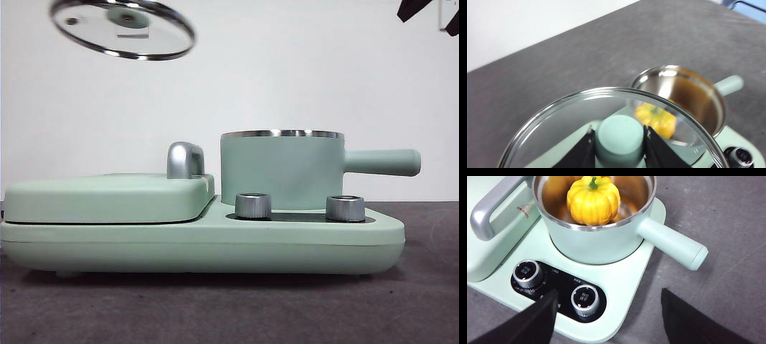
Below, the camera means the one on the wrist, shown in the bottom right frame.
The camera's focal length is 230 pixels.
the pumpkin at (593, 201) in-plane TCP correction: left: 21mm and up: 11mm
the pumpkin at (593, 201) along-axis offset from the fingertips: 215mm
